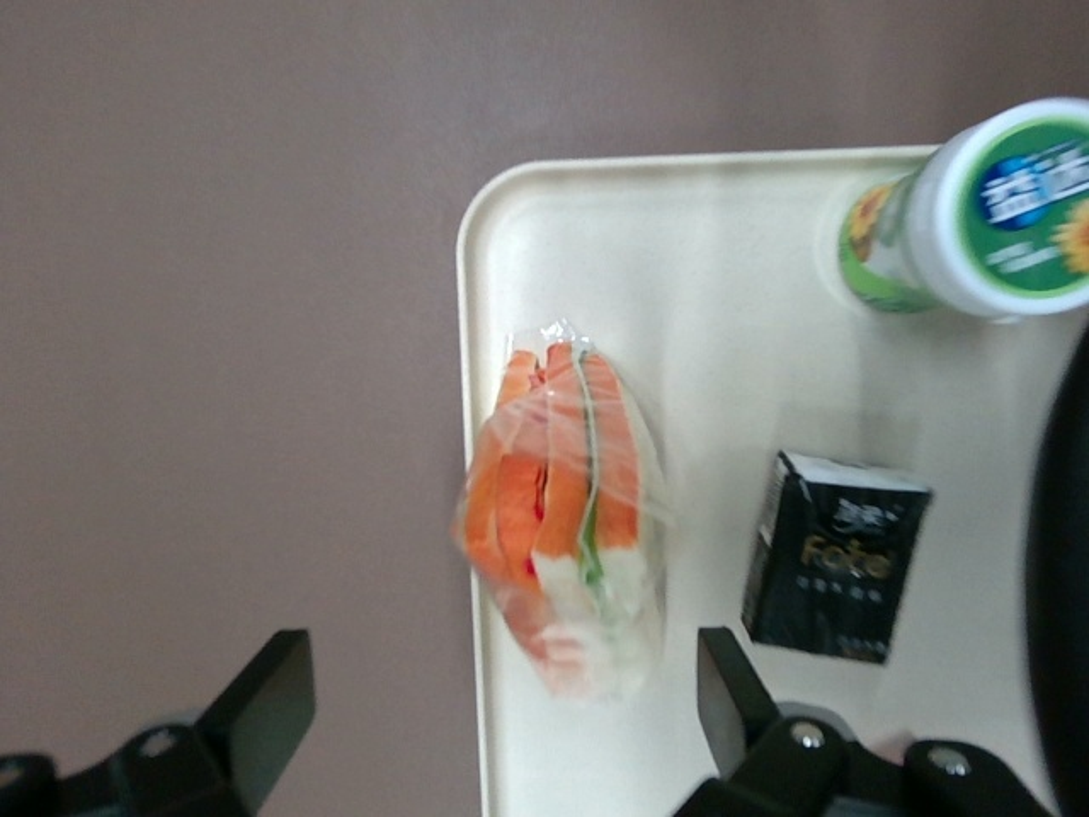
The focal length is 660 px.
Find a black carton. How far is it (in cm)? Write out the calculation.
Location: (834, 555)
Opposite edges: (813, 653), (855, 467)
Apparent size = √((855 - 813)² + (653 - 467)²) = 191 px
Physical size ≈ 7.2 cm
Distance = focal length · physical size / apparent size = 660 · 7.2 / 191 = 24.9 cm
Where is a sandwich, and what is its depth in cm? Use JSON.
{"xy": [565, 519], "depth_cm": 17.6}
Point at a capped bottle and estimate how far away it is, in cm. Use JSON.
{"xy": [970, 230], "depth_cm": 16.9}
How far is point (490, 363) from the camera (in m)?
0.269
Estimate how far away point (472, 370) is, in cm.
26.3
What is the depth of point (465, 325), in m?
0.258
